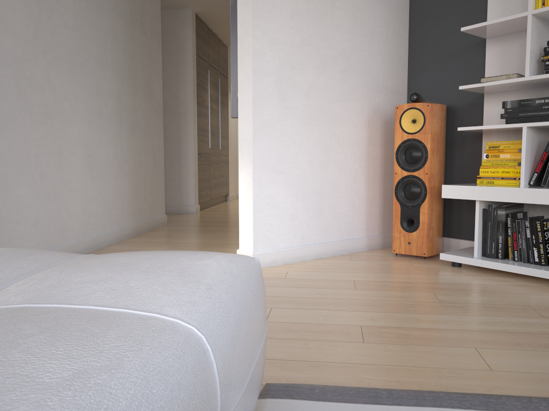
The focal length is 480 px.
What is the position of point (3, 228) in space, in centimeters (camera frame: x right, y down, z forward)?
(-143, 12, 252)

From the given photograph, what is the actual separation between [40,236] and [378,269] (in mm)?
2025

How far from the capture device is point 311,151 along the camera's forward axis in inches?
120

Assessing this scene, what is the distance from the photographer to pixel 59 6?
3.01 metres

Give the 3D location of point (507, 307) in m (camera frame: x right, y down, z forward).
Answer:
(1.02, 0.45, 2.07)

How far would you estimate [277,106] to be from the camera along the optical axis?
9.41 ft

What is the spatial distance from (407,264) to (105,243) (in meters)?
2.21

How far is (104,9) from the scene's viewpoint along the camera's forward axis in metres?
3.59

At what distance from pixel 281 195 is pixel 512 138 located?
1493 millimetres

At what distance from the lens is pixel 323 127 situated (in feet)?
10.2

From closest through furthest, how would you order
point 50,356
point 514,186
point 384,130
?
point 50,356
point 514,186
point 384,130

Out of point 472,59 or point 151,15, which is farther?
point 151,15

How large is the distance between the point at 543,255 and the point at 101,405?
2.64m

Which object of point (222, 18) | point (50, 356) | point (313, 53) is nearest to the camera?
point (50, 356)

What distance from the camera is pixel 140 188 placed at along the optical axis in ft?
14.1

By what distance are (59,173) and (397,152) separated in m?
2.19

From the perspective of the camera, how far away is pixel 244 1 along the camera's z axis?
2.76 meters

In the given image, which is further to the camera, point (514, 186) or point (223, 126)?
point (223, 126)

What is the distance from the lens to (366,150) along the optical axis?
337 cm

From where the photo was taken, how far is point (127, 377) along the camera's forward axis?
49 cm

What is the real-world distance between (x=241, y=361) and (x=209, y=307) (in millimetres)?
133

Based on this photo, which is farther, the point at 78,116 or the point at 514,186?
the point at 78,116

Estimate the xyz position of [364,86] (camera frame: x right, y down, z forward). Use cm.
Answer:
(63, -83, 332)
